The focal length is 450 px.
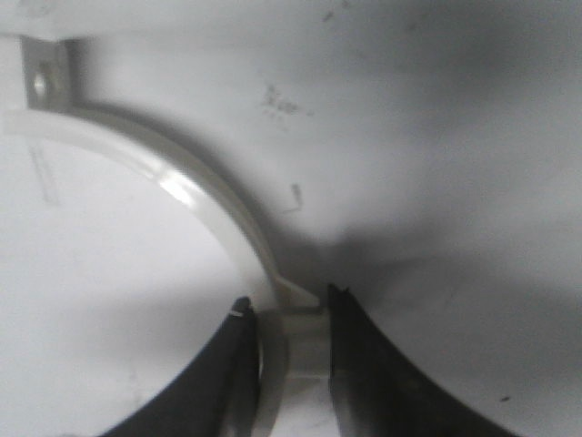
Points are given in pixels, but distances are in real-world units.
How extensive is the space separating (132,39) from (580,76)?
11.2 cm

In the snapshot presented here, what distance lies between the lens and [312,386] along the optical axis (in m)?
0.14

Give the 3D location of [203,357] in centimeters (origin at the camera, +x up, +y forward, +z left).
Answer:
(-2.8, 8.4, 1.6)

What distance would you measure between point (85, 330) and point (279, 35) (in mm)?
100

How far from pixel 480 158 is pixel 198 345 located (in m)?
0.10

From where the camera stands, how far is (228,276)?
128 mm

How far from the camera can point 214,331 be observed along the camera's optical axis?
13.2 cm

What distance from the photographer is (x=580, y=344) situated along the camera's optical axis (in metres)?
0.13

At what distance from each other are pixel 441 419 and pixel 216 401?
33 millimetres

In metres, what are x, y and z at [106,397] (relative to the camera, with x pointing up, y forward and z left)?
(-0.058, 0.139, 0.056)

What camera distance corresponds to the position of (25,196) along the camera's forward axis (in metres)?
0.12

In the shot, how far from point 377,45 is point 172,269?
82mm

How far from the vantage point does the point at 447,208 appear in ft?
0.40

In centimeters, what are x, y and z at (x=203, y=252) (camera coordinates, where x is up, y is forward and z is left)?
(-1.3, 12.7, 2.4)

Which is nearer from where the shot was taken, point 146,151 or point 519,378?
point 146,151

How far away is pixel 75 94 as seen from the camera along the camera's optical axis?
0.381 feet

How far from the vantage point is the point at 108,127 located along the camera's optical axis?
103 mm

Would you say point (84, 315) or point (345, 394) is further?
point (84, 315)

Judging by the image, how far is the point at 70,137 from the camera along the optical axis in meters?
0.10

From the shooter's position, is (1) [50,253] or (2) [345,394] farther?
(1) [50,253]

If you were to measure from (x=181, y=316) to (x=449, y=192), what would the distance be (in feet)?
0.27
